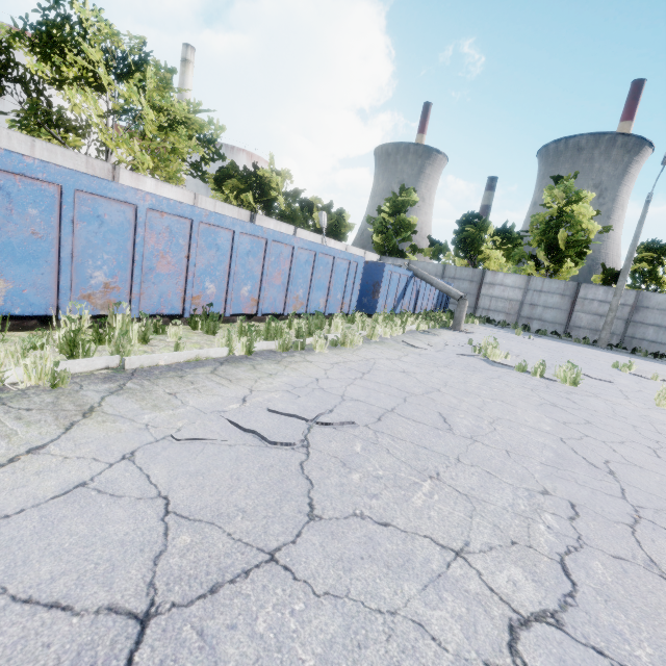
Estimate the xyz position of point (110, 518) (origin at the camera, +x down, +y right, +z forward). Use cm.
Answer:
(104, -124, 187)

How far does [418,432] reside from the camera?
370 cm

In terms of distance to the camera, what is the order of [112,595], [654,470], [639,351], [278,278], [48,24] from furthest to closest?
1. [639,351]
2. [48,24]
3. [278,278]
4. [654,470]
5. [112,595]

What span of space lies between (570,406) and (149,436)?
21.4ft

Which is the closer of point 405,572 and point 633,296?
point 405,572

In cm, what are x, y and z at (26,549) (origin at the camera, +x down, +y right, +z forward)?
(105, -148, 160)

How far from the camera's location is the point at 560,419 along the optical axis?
5027 mm

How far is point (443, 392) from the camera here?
17.5ft

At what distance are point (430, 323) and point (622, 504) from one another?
38.7 ft

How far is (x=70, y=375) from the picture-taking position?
10.6 feet

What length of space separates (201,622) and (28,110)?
17.2 meters

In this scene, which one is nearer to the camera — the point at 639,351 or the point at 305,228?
the point at 639,351

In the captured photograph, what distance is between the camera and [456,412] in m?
4.54

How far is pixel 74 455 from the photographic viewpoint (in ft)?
7.64

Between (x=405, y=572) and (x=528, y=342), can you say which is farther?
(x=528, y=342)

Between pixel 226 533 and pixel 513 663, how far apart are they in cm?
151

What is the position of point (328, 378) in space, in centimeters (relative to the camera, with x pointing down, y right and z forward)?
(68, -7, 503)

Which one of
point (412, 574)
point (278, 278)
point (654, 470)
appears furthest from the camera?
point (278, 278)

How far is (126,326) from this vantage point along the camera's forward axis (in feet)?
17.6

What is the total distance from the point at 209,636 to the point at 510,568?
172 cm

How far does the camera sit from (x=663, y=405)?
702cm

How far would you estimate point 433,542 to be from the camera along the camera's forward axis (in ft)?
6.94

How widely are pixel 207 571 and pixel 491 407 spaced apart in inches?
179
